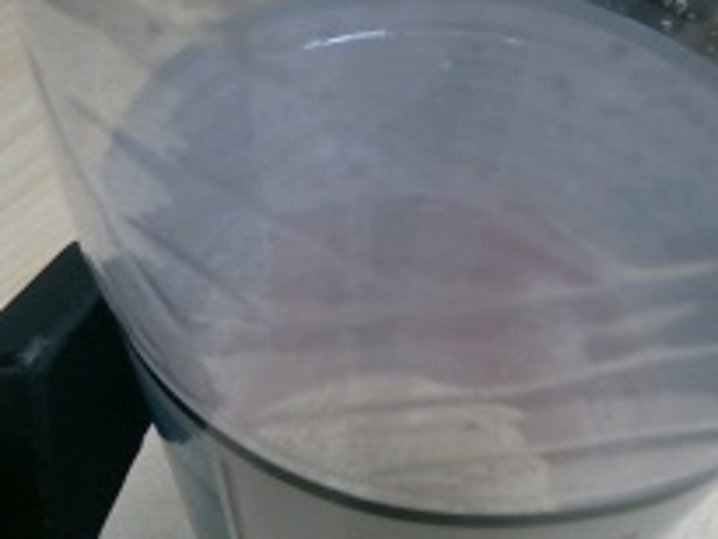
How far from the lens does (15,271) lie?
0.221 metres

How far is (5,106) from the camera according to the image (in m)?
0.265

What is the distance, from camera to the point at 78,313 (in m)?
0.078

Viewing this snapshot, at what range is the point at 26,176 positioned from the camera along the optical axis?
24.5cm

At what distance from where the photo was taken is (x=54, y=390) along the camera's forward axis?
71mm

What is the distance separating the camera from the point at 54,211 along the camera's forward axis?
0.772 ft

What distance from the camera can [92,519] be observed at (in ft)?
0.259

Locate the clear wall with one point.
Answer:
(460, 232)

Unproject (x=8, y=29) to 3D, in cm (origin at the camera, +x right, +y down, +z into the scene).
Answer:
(-13.8, -9.5, 29.4)

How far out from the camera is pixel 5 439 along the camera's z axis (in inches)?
2.77
